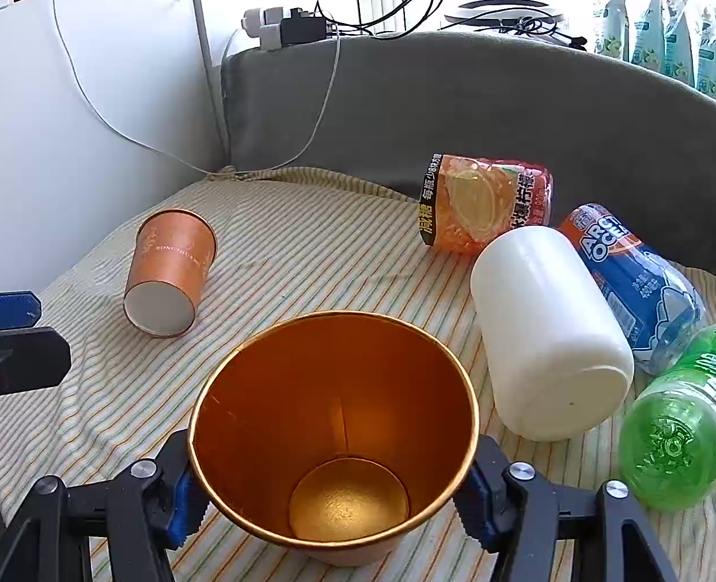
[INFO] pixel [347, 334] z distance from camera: 11.6 centimeters.
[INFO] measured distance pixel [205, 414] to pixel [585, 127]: 41.5 centimeters.
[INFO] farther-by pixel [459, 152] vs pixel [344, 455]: 23.9 centimeters.
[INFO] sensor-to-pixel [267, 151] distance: 50.8 centimeters.
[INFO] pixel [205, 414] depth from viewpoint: 8.7 centimeters.
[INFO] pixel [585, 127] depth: 29.6 centimeters.
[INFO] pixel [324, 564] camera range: 11.5 centimeters.
